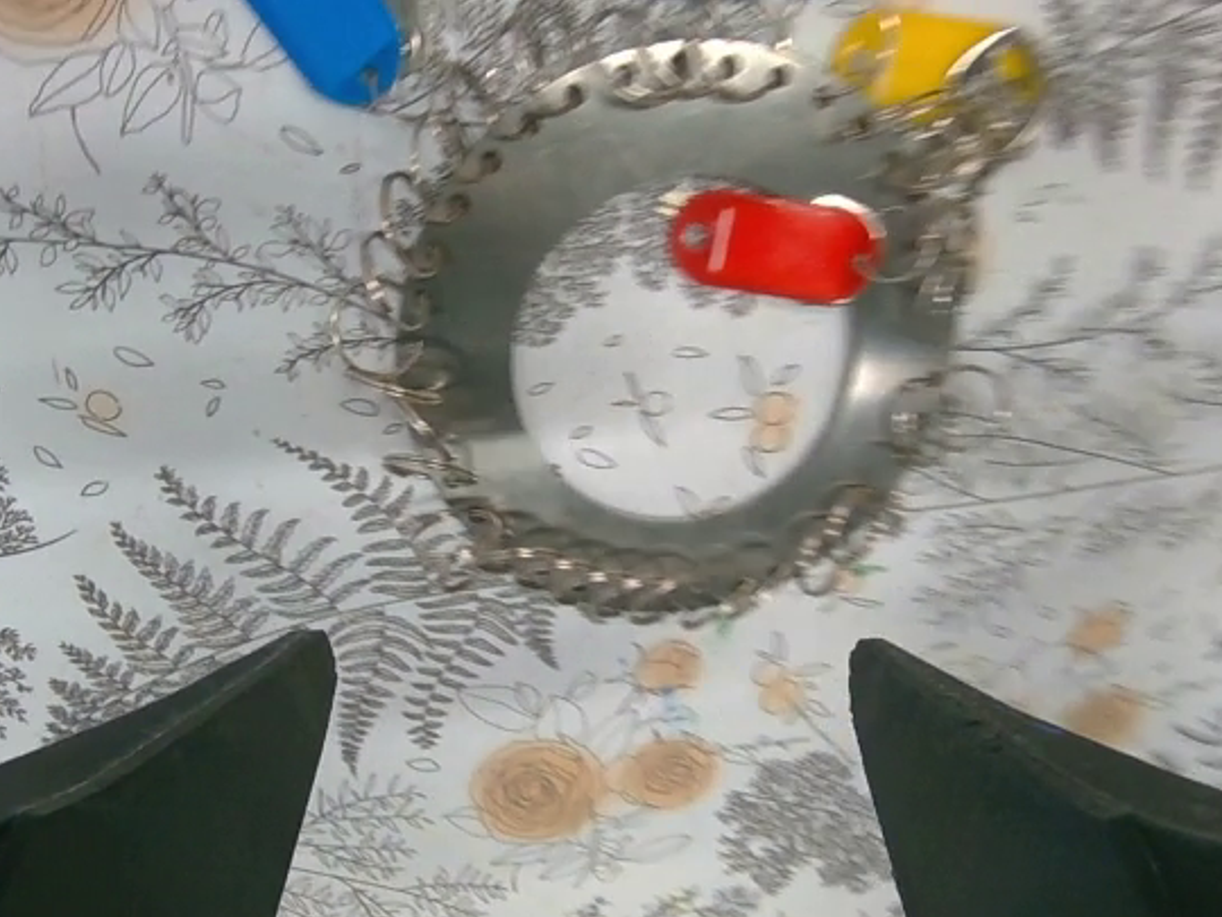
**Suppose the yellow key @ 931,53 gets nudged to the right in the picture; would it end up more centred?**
no

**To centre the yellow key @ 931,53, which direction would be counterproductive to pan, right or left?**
left

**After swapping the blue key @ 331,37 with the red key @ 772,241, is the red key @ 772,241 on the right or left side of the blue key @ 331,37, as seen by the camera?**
left

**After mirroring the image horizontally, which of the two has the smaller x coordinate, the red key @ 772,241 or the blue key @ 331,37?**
the red key

